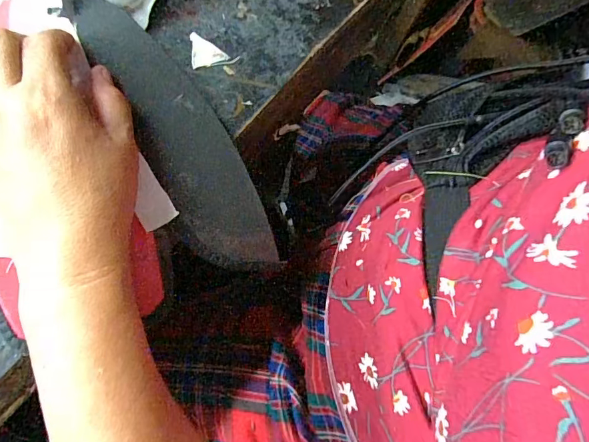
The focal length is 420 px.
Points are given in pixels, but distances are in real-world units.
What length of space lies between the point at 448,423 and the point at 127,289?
0.168 meters

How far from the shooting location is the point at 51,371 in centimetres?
17.6

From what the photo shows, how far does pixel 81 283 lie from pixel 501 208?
0.246 m

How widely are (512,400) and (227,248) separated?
6.10 inches

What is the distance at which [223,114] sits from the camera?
0.859 ft

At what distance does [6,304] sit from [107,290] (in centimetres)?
7.6

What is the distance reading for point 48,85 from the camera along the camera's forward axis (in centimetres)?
18.0

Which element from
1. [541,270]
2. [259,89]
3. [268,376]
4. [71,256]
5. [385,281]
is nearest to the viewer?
[71,256]

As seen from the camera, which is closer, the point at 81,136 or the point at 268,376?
the point at 81,136

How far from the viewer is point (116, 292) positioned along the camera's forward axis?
7.38 inches

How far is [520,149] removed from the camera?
0.316m

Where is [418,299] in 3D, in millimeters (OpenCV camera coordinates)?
(78, 50, 289)

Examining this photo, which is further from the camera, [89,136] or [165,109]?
[165,109]

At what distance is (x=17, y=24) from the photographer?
0.769 ft

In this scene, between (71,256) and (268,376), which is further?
(268,376)

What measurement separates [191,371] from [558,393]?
12.27 inches

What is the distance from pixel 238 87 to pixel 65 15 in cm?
11.3

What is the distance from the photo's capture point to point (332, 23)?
11.11 inches

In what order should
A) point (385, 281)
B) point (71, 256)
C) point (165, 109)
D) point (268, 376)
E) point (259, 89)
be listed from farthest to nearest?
point (268, 376), point (385, 281), point (259, 89), point (165, 109), point (71, 256)

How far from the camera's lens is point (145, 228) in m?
0.231

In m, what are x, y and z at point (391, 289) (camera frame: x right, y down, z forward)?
(0.063, 0.045, 0.296)

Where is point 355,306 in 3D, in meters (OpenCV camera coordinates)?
(0.042, 0.061, 0.315)

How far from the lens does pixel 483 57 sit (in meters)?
0.859
